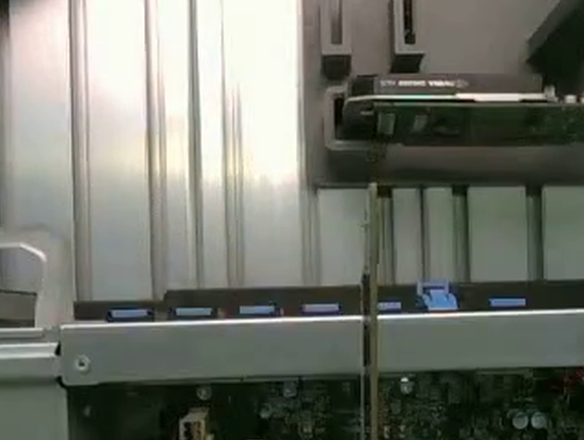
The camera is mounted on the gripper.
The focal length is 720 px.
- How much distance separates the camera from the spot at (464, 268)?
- 377 mm.
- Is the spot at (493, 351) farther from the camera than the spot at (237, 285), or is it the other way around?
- The spot at (237, 285).
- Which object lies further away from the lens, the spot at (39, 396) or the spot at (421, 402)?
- The spot at (421, 402).
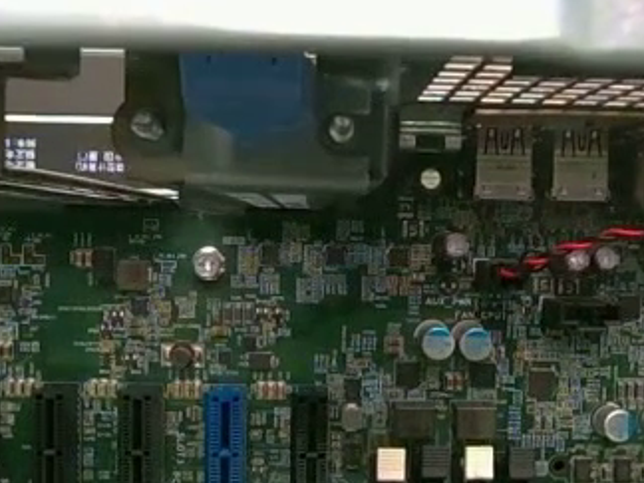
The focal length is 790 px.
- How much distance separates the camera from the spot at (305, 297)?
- 193 mm.
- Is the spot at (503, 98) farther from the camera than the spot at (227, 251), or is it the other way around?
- The spot at (227, 251).
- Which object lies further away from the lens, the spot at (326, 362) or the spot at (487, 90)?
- The spot at (326, 362).
